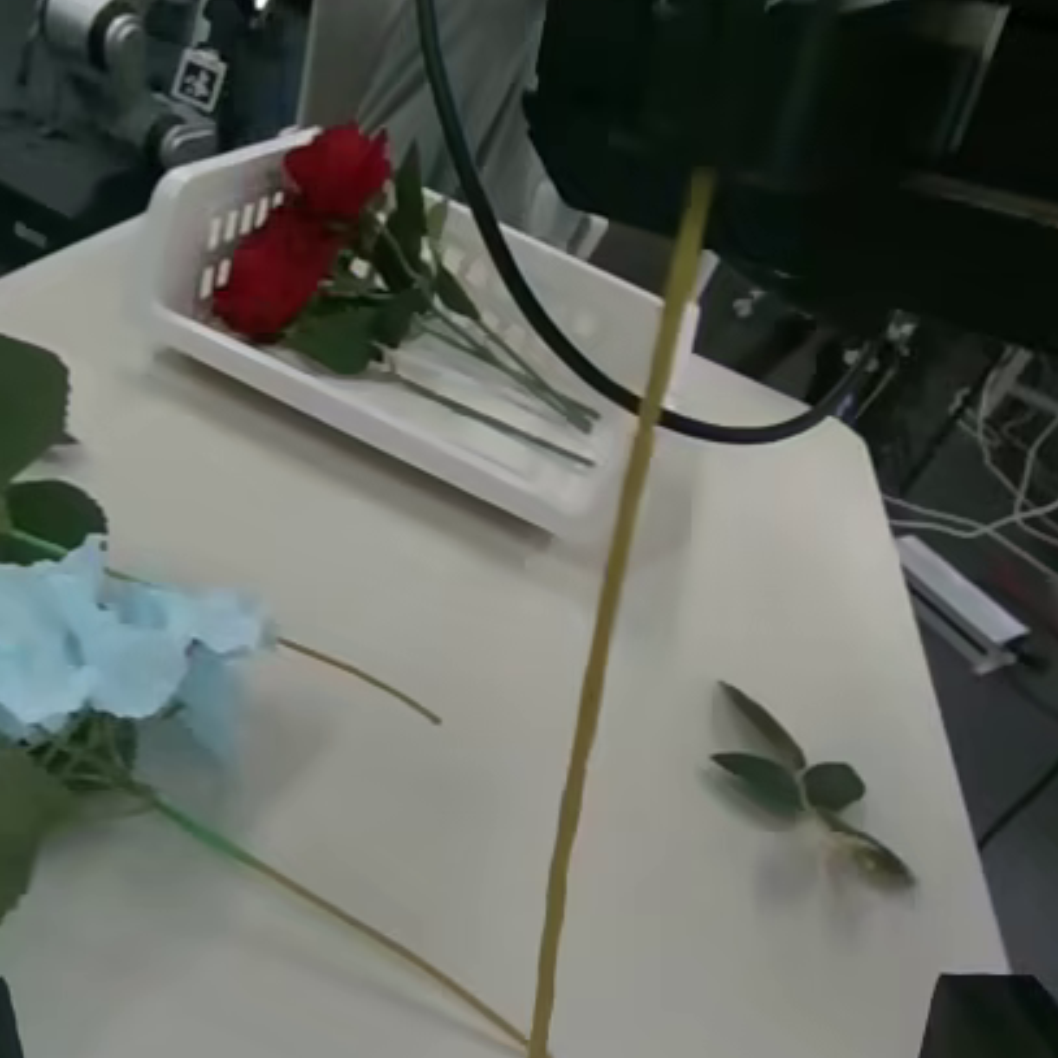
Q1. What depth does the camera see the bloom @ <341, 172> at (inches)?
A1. 29 in

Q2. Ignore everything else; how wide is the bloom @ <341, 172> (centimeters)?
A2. 7 cm

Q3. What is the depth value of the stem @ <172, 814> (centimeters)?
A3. 40 cm

